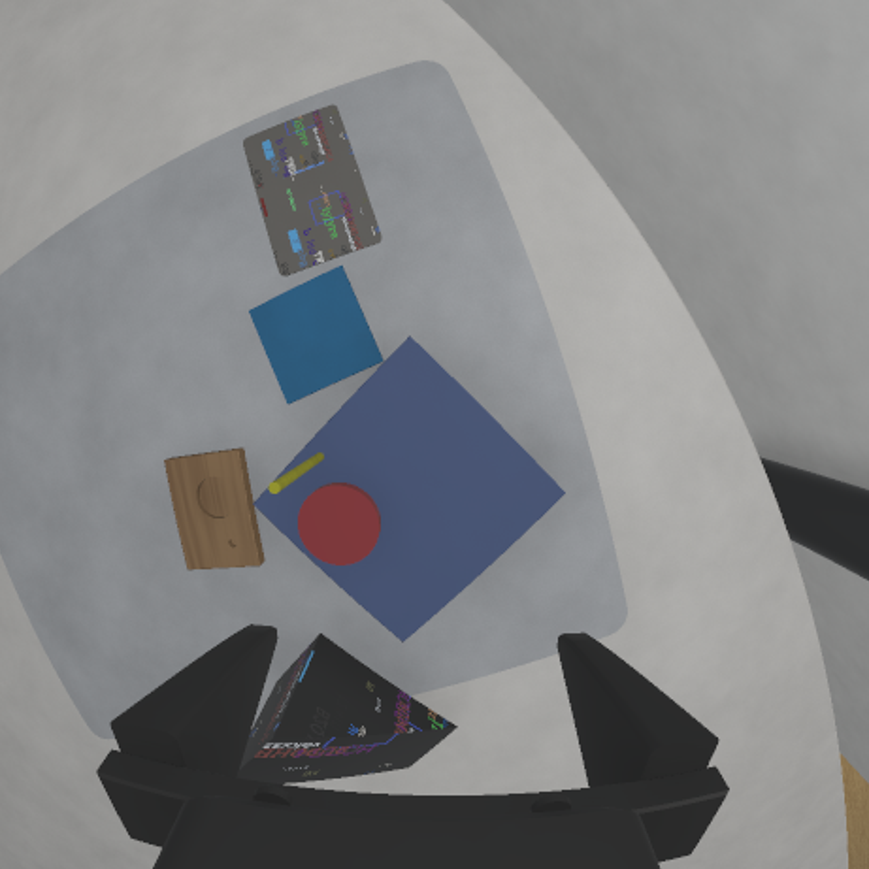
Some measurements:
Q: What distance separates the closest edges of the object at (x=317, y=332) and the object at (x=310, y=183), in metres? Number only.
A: 0.005
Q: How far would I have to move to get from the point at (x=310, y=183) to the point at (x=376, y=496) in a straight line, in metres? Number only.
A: 0.160
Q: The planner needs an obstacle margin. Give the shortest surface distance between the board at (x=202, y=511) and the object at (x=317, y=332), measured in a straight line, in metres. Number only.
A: 0.033
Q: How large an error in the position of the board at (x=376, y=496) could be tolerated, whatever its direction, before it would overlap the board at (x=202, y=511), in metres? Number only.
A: 0.007
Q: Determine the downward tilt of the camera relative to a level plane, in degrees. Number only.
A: 84
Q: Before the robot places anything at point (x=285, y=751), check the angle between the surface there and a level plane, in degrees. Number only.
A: 43
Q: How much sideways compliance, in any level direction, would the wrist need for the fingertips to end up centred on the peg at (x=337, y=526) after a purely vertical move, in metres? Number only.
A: 0.042
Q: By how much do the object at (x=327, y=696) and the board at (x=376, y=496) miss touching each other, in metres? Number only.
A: 0.035
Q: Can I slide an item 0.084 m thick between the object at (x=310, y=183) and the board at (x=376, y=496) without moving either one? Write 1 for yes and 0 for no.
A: 0
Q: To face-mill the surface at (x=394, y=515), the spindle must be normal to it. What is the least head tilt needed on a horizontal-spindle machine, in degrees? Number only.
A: 90
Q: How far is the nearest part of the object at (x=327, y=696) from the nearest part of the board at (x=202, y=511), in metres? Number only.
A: 0.050
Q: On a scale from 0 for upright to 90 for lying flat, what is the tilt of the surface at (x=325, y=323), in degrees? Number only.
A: 90
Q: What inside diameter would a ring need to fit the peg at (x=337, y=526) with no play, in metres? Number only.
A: 0.038
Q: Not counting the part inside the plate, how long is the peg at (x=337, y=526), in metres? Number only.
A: 0.007
